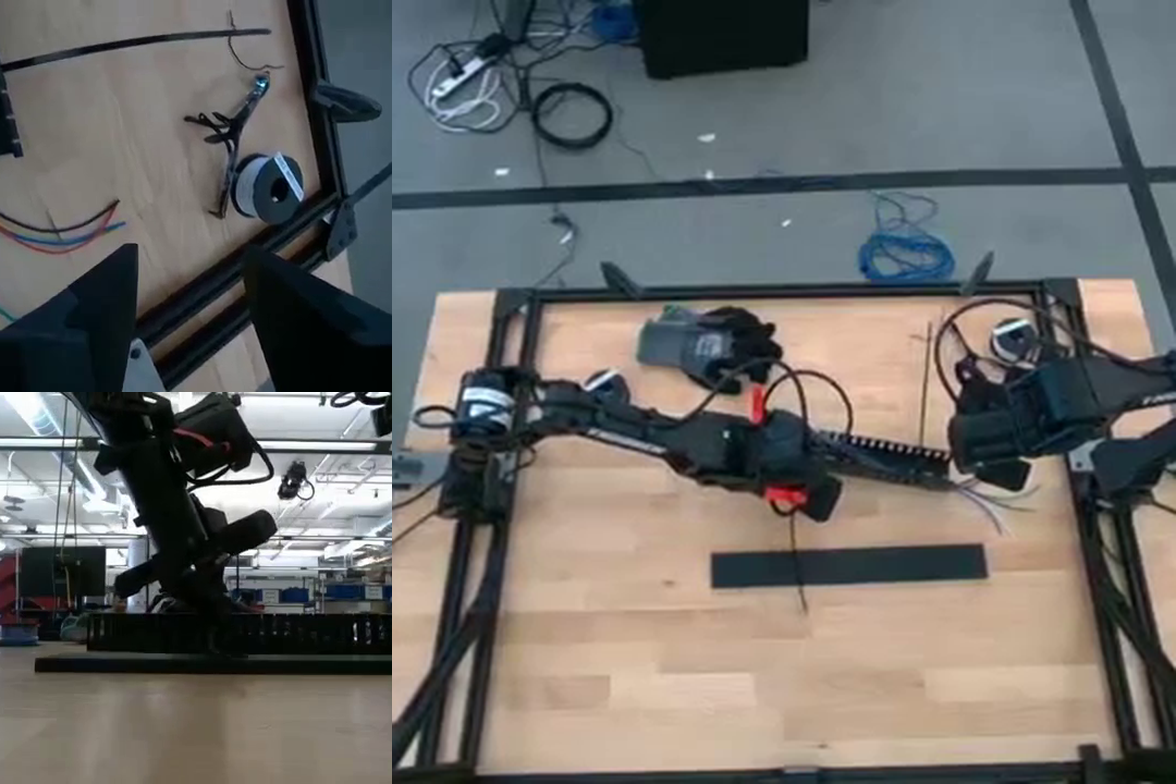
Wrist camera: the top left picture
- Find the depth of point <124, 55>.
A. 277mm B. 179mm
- A.
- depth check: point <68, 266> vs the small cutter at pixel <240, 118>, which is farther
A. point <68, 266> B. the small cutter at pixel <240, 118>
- B.
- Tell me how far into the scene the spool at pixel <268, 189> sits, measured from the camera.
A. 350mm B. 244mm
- A.
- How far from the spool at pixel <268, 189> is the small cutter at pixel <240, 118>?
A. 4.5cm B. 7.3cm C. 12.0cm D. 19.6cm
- B.
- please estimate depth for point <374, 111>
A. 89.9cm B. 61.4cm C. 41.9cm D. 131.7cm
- C.
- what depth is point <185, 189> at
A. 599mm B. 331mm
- B.
